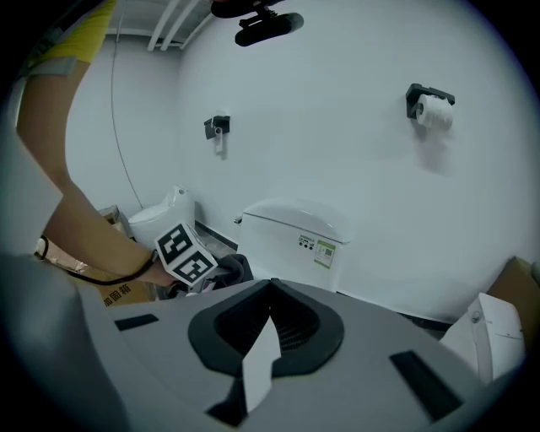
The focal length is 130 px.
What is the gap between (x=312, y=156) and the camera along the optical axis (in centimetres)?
51.6

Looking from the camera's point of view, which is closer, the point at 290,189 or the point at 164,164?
the point at 290,189

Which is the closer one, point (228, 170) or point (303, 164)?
point (303, 164)

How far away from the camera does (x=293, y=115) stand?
0.490m

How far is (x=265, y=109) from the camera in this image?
0.548 metres

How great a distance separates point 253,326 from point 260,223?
344 mm

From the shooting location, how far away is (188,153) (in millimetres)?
1140

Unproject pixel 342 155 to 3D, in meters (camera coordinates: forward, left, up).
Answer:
(0.444, -0.289, 0.248)

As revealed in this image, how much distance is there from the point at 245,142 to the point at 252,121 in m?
0.124

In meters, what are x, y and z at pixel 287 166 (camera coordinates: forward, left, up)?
(0.601, -0.080, 0.250)

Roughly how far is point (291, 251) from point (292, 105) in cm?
62.5

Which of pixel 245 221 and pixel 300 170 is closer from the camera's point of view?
pixel 245 221

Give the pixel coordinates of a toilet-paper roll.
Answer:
[434,109]

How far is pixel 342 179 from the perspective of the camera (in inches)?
18.84

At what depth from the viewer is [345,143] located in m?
0.420

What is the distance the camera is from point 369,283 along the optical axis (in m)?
0.531

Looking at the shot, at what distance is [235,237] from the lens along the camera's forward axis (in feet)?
3.547

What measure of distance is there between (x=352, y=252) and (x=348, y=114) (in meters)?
0.607
